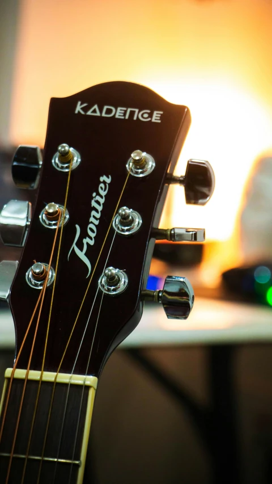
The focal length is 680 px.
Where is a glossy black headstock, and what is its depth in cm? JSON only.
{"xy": [92, 227], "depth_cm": 33.5}
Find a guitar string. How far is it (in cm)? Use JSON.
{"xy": [48, 323], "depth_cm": 32.2}
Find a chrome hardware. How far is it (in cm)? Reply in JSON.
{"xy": [179, 234], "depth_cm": 33.0}
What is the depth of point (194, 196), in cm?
33.8
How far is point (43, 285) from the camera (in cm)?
32.7
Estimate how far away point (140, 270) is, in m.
0.327
